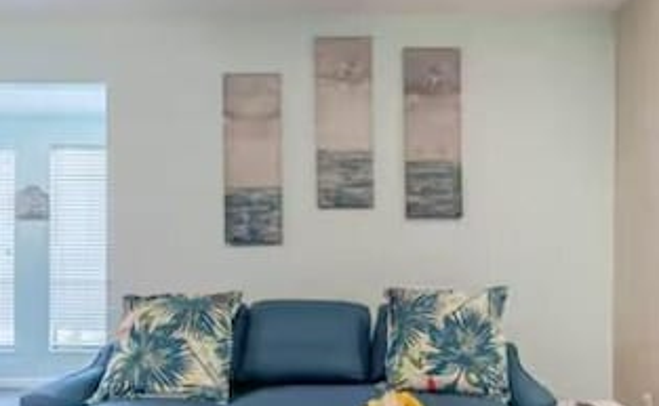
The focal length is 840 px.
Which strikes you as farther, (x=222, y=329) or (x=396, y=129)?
(x=396, y=129)

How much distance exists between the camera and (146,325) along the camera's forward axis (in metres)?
3.71

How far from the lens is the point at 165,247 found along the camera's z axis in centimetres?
458

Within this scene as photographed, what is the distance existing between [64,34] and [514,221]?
2.66m

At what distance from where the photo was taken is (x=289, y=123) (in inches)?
180

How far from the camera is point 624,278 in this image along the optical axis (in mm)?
4233

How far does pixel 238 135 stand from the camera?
457cm

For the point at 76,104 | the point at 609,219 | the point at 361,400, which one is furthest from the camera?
the point at 76,104

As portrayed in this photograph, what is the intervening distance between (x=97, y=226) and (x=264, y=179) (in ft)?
10.3

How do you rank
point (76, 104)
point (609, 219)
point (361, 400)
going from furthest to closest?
point (76, 104), point (609, 219), point (361, 400)

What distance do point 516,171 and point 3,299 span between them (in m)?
4.81

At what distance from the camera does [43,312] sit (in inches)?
284

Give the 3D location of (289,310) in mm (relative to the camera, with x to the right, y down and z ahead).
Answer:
(-191, 521, 4053)

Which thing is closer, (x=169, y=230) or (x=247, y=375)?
(x=247, y=375)

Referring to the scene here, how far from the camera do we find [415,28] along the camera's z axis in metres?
4.58

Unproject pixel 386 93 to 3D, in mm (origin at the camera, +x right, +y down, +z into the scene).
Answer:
(311, -590, 4556)

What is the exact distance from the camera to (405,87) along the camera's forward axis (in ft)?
14.9

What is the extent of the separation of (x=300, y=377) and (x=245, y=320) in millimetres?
425

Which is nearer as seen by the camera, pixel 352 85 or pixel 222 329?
pixel 222 329

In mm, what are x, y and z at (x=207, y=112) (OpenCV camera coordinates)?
(-658, -488, 4609)

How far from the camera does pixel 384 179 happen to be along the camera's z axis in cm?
452

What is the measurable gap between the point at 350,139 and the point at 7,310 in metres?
4.16

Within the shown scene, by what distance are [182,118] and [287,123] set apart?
1.88 ft
